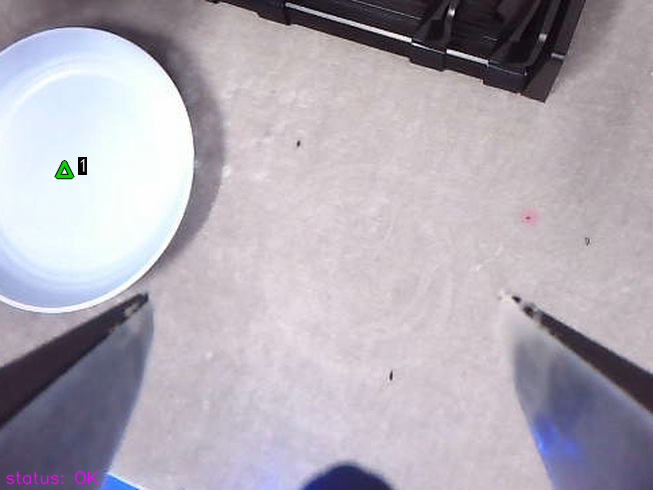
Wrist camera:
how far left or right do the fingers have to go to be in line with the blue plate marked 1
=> 20.1 cm to the left
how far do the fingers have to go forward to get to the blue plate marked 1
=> Approximately 31.1 cm
